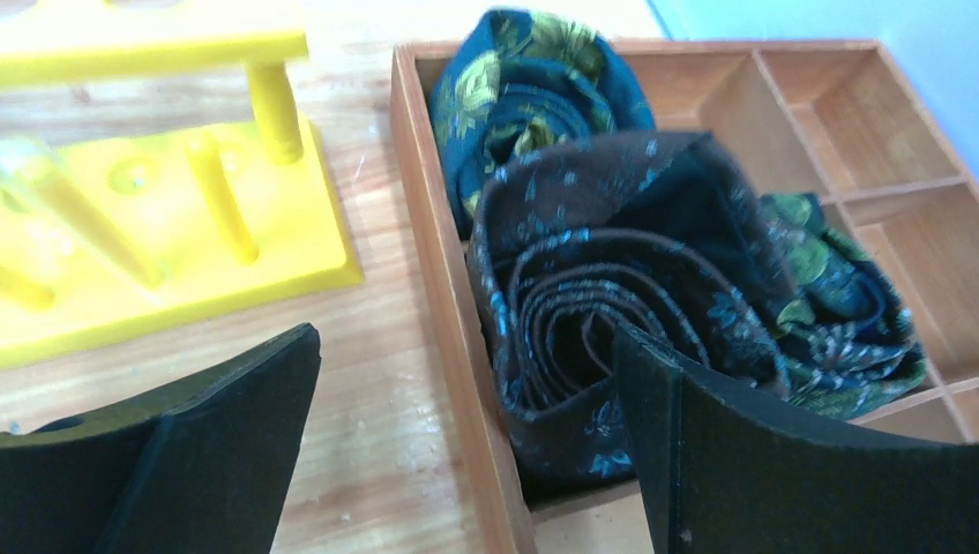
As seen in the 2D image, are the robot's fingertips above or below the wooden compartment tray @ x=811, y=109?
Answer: In the 2D image, the robot's fingertips are below the wooden compartment tray @ x=811, y=109.
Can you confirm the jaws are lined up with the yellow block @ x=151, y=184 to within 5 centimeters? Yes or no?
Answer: No.
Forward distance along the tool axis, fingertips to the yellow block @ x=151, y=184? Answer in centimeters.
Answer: 6.3 centimeters.
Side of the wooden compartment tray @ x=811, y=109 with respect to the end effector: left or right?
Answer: right
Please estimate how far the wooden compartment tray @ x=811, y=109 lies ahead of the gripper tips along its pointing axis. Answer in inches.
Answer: About 7.2 inches, forward only.
